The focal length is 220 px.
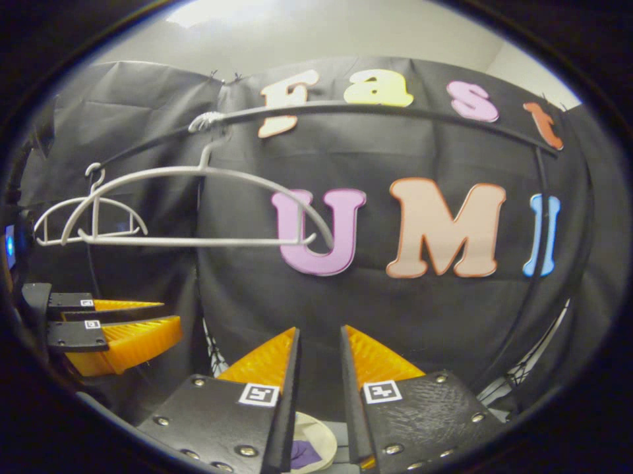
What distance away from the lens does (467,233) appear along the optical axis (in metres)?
0.502

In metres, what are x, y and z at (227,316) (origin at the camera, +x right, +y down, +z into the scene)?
(-0.375, 0.375, 0.768)

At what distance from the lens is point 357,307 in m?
0.633

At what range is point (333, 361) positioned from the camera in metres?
0.647

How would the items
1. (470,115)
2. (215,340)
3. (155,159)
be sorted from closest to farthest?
(470,115) → (155,159) → (215,340)

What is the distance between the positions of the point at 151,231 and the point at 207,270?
31.1 cm

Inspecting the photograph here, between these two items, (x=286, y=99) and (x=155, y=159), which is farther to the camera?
(x=286, y=99)

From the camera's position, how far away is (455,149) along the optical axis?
492mm

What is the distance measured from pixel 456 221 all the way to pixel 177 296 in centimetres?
104.3

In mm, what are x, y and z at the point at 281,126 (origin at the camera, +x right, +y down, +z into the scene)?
(-136, -483, 700)

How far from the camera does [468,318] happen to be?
51.4cm

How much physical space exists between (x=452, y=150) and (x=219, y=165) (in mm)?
855

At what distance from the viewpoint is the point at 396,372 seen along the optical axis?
0.077 m

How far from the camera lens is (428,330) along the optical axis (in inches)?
22.17

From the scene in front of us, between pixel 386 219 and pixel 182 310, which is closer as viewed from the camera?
pixel 386 219

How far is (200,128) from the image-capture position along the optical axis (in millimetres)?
217

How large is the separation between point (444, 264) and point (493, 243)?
18.5cm
